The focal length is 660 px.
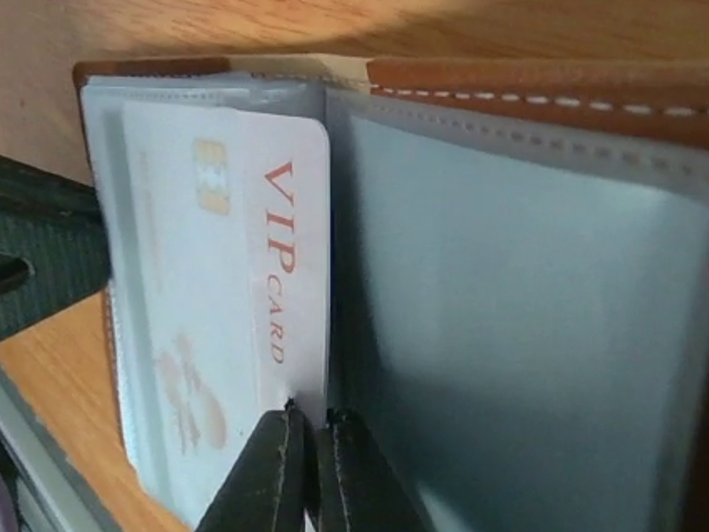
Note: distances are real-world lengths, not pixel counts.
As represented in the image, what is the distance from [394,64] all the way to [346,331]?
3.9cm

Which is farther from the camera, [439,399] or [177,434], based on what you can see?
[177,434]

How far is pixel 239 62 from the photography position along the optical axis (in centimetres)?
10.9

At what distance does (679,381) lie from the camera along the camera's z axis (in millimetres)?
67

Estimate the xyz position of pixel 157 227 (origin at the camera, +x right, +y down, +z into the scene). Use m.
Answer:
(-0.036, -0.007, 0.117)

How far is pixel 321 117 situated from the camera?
0.091 metres

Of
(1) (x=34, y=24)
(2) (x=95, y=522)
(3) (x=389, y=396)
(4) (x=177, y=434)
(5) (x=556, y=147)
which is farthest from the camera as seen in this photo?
(2) (x=95, y=522)

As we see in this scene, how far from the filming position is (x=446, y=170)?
0.255 ft

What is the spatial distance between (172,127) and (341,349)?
45mm

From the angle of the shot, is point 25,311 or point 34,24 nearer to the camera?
point 25,311

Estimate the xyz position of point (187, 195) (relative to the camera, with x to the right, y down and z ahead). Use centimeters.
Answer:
(-2.8, -1.2, 10.6)

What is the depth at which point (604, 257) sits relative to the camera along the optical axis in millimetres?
67

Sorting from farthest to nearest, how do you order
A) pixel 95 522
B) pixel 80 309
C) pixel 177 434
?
pixel 95 522
pixel 80 309
pixel 177 434

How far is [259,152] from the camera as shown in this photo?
0.089 meters

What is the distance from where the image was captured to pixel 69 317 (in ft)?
0.651

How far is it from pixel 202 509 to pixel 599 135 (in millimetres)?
105

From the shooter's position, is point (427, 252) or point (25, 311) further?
point (25, 311)

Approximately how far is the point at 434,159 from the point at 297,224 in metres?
0.020

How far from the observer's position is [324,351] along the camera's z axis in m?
0.089

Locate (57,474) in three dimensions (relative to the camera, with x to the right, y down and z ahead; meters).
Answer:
(-0.123, 0.086, 0.269)

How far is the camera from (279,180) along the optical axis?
8.8 cm

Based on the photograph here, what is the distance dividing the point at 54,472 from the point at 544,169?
0.265 metres

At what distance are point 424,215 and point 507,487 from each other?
0.114ft
